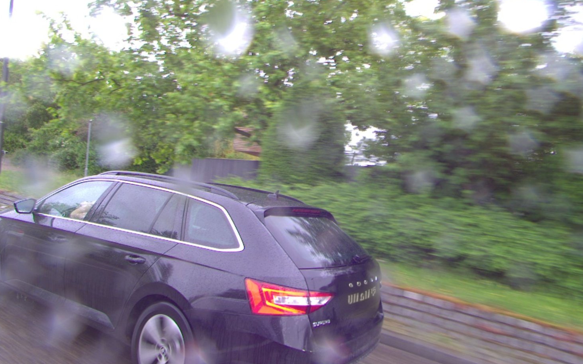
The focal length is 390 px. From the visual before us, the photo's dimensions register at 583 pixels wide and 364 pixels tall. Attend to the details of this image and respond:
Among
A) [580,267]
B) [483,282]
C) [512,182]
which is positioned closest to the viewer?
[580,267]

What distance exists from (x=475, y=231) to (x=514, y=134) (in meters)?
1.81

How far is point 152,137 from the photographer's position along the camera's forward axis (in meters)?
18.0

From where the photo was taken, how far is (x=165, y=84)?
1293cm

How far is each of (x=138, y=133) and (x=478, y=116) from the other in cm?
1418

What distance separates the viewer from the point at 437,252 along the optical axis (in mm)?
6358

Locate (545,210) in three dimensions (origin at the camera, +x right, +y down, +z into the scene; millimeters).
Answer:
(3969, 422, 5870)

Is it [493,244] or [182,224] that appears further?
[493,244]

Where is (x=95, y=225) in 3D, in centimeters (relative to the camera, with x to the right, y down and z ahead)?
(-168, 36, 347)

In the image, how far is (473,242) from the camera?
5.76 m

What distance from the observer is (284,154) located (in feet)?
30.0

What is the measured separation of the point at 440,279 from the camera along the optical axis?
18.3ft

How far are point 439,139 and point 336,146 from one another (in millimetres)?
2368

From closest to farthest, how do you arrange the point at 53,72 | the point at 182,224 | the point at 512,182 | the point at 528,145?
the point at 182,224
the point at 528,145
the point at 512,182
the point at 53,72

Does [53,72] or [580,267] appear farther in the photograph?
[53,72]

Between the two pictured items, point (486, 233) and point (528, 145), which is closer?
point (486, 233)

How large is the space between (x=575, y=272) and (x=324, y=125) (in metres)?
5.58

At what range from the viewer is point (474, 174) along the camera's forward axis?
6.45m

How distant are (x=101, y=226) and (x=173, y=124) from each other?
320 inches

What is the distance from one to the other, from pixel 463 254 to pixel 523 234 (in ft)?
2.94

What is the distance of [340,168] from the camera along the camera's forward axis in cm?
912

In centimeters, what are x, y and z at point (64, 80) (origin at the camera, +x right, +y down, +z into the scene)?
(-817, -352, 1479)

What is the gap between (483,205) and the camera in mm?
7193
